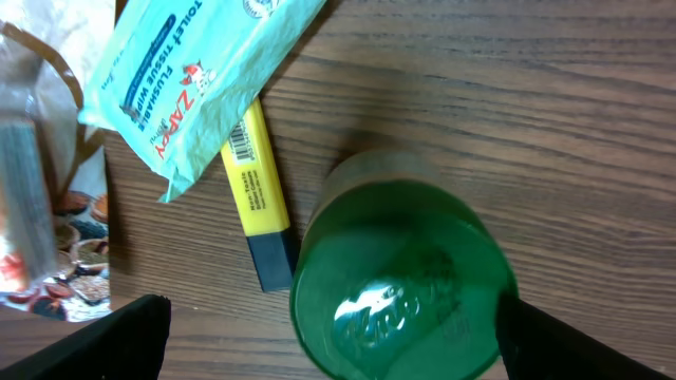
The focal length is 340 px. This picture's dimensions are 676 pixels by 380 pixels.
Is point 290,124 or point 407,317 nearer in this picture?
point 407,317

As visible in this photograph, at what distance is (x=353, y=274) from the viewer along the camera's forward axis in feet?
0.28

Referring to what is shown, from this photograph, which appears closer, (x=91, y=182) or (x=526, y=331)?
(x=526, y=331)

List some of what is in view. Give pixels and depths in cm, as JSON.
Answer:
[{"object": "green jar", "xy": [396, 279], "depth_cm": 8.2}, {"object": "marker", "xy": [256, 201], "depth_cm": 17.0}]

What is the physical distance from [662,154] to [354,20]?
0.15 meters

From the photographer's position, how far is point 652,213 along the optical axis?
0.16m

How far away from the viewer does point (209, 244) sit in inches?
7.90

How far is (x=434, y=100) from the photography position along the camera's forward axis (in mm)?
161

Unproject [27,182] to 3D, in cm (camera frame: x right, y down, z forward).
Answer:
(-13.6, -0.3, 15.0)

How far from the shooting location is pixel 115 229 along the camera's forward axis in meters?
0.21

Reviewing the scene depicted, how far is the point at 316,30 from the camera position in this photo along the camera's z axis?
0.525 feet

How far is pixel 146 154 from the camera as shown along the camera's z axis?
156mm

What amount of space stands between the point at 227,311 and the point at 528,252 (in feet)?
0.58

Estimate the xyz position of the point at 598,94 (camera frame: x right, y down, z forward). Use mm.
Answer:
(117, -42, 151)

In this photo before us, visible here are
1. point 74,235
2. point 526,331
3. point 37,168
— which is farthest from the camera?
point 74,235

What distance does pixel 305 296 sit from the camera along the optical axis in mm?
89

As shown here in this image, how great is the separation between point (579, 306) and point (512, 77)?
0.413 feet

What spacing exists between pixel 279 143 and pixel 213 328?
13.0 centimetres
